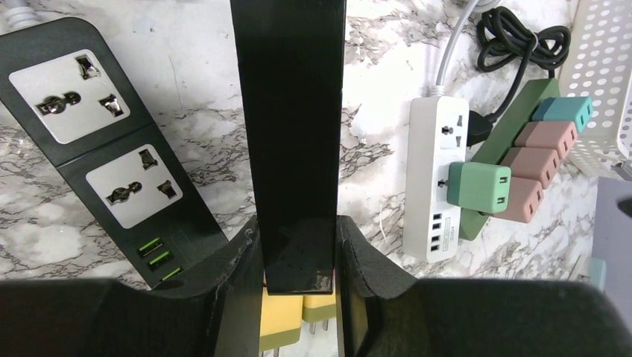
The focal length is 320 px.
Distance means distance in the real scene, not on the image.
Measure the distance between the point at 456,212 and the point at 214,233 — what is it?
0.237 m

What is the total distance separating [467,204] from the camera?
291 millimetres

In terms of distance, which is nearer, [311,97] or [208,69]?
[311,97]

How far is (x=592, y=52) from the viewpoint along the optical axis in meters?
0.438

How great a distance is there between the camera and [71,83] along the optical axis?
0.474 feet

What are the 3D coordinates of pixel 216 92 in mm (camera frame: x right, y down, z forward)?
(-67, -59, 211)

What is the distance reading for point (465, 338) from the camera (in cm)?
3.1

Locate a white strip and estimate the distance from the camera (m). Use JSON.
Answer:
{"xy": [434, 186], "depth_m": 0.298}

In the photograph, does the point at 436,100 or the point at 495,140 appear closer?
the point at 436,100

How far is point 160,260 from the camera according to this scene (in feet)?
0.578

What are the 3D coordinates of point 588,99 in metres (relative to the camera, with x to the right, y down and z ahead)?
(0.296, -0.092, 0.351)

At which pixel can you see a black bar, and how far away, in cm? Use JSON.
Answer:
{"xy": [287, 111], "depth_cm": 9.9}

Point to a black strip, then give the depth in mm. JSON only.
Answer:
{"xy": [112, 149], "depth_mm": 156}

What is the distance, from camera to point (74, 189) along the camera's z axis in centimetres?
15.1

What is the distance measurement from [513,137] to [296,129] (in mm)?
351

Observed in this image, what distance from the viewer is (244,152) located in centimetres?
22.6

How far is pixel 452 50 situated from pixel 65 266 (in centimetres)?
34.5

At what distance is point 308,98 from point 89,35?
12.0 cm

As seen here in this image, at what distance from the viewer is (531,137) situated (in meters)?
0.352

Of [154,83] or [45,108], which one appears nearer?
[45,108]
